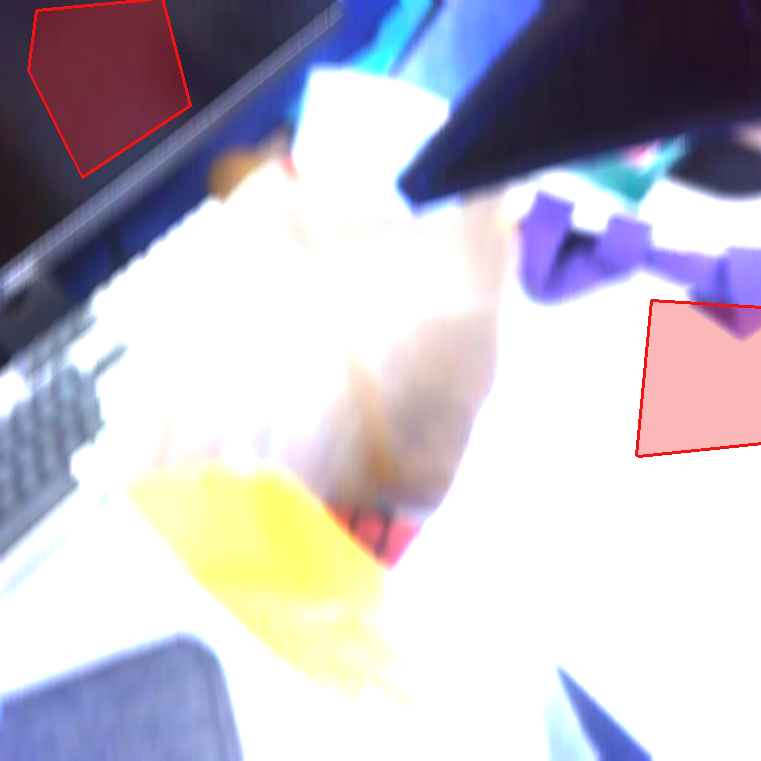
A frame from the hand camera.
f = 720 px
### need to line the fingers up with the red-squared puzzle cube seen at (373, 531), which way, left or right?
Right

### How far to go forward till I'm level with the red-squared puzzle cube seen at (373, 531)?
Approx. 261 millimeters

